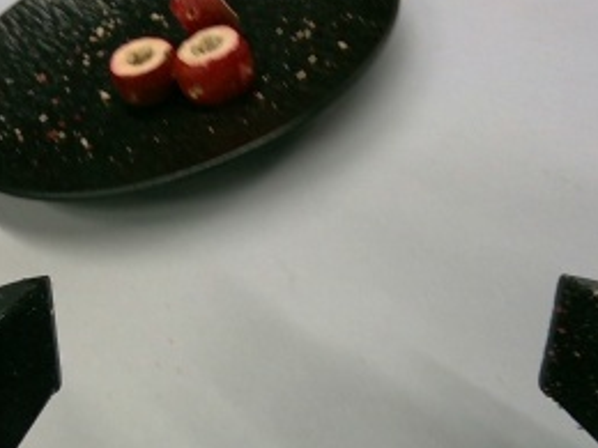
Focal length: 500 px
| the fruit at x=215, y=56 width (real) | 30 mm. |
